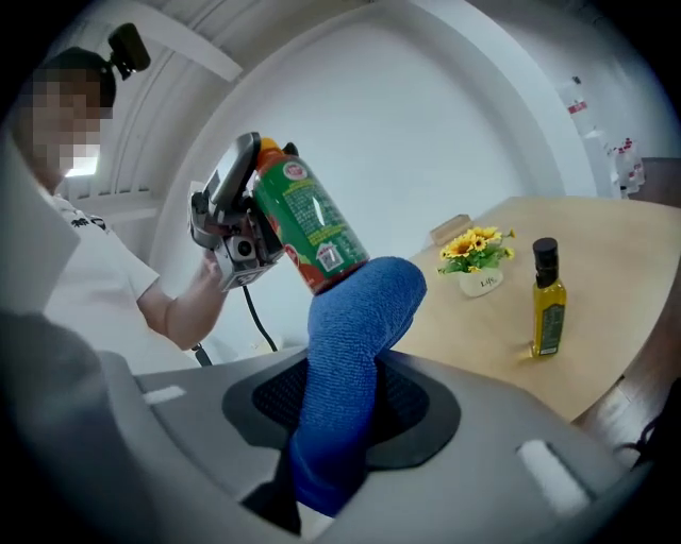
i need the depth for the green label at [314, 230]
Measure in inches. 4 inches
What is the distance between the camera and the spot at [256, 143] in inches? 4 inches
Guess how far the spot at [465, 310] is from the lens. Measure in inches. 14 inches
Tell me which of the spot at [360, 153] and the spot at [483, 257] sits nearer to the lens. the spot at [483, 257]
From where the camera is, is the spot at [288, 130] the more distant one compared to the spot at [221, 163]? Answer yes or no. yes
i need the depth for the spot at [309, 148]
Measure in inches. 34 inches
